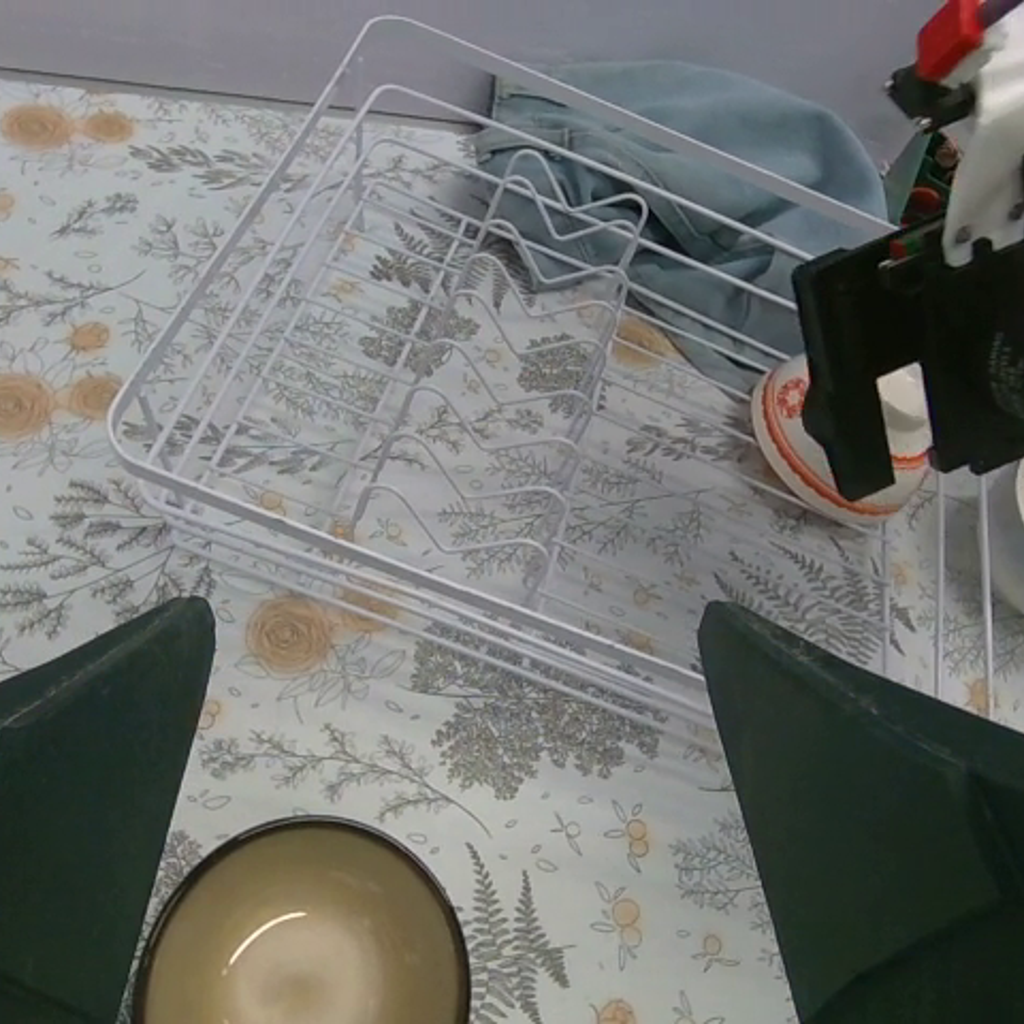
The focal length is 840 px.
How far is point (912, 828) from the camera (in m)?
0.082
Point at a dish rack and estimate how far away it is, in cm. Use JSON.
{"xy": [344, 400], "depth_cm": 46.2}
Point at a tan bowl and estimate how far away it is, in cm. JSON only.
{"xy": [312, 922], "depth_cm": 33.0}
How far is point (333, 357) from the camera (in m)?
0.473
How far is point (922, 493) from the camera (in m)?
0.533
